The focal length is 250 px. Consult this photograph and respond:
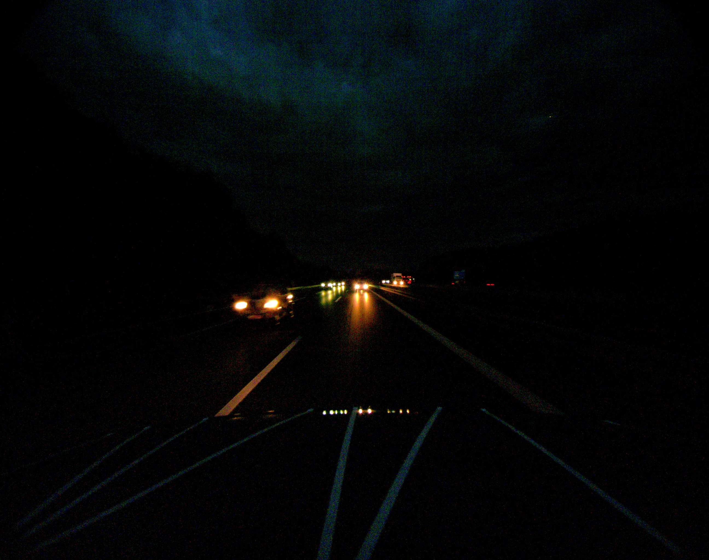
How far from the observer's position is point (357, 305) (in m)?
15.9

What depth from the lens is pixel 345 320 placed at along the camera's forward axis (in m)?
10.4

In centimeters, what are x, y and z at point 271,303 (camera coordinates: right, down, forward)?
(-298, 73, 881)

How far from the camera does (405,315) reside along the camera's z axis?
11.4m

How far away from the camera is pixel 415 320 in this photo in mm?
9787

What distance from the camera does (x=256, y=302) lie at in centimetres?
888

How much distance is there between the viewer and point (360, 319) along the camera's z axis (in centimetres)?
1047

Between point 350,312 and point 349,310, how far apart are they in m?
1.04

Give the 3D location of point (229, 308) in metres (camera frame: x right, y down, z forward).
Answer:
(-8.65, 1.74, 17.07)

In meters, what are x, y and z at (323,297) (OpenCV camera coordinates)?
(-3.28, 1.47, 25.19)

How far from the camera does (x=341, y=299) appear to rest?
21.2 meters

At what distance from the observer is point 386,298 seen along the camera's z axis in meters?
21.6

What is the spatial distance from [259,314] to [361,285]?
3141 cm

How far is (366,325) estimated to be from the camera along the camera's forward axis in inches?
360
